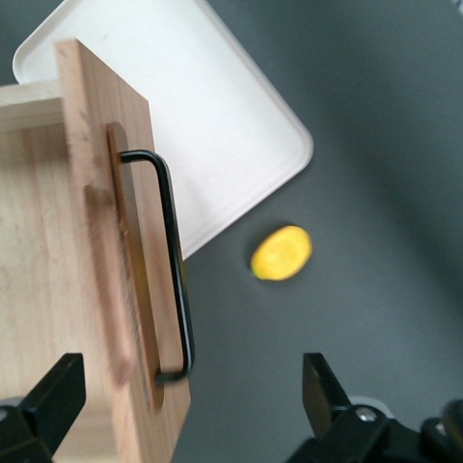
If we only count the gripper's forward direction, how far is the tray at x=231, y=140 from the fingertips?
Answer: 36.4cm
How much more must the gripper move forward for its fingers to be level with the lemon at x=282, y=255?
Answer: 31.6cm
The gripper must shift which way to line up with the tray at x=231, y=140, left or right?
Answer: right
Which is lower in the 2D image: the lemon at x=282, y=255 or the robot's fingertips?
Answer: the robot's fingertips
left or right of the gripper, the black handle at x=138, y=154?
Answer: left
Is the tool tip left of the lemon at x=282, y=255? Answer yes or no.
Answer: yes
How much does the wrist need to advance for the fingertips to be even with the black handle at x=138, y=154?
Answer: 8.1cm
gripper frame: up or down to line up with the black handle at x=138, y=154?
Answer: up
